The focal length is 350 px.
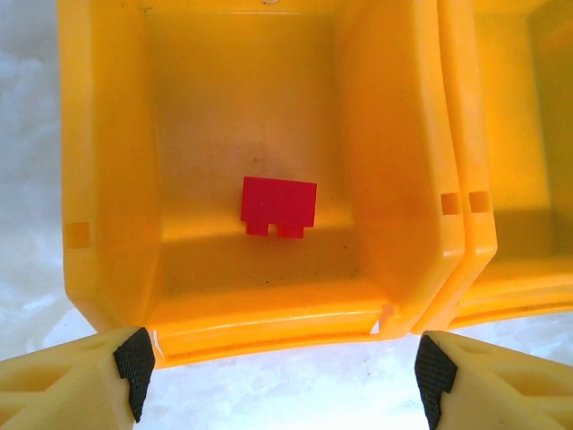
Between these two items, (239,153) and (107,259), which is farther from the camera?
(239,153)

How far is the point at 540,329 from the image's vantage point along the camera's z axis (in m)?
0.202

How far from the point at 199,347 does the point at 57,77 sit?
5.82 inches

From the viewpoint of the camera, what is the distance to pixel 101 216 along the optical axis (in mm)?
102

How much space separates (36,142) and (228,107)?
95mm

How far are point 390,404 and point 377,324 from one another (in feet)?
0.219

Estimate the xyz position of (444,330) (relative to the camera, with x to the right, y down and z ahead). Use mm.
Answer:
(74, 50, 157)

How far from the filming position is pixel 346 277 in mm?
181

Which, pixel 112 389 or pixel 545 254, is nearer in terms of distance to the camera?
pixel 112 389

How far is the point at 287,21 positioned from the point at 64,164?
14.2cm

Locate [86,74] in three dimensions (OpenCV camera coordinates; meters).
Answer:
(-0.056, -0.041, 0.100)

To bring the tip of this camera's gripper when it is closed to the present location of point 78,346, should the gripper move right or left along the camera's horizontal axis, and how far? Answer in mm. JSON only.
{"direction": "left", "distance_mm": 46}

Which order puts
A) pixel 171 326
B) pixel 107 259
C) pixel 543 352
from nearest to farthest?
pixel 107 259
pixel 171 326
pixel 543 352

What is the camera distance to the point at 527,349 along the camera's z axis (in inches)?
7.89

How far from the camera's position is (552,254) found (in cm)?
19.8

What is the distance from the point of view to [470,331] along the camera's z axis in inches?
7.72

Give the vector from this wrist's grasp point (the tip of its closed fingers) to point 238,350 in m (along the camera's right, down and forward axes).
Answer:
(-0.018, 0.020, 0.051)

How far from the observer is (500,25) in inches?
8.08

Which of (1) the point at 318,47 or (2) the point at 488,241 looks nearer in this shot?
(2) the point at 488,241

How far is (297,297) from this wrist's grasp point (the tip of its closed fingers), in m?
0.054

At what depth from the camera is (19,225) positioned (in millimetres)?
167

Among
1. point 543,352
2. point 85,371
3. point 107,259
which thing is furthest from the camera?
point 543,352

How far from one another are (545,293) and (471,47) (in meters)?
0.115

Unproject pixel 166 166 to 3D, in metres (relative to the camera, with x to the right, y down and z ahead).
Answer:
(-0.057, -0.026, 0.176)

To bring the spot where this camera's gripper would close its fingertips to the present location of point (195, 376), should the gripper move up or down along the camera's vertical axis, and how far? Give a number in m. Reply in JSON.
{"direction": "down", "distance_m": 0.045}

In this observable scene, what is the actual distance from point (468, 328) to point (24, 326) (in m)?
0.229

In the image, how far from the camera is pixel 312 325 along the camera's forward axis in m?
0.144
